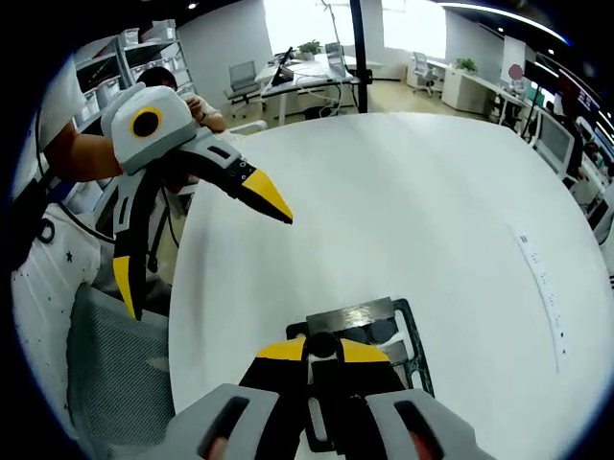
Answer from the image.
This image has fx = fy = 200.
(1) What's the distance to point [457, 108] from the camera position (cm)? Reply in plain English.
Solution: I'd estimate 212.1 centimeters.
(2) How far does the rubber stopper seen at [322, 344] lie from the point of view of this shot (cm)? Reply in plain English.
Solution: The depth is 11.5 centimeters.
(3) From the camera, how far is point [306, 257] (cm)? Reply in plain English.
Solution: I'd say 26.1 centimeters.
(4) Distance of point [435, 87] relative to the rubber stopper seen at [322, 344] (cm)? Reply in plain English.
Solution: The distance is about 421.0 centimeters.
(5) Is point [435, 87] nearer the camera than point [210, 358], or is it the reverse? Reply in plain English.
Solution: point [210, 358]
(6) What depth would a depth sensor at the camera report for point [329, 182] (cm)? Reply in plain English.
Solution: 33.5 centimeters from the camera.
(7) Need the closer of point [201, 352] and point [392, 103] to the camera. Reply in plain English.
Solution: Point [201, 352], it seems.
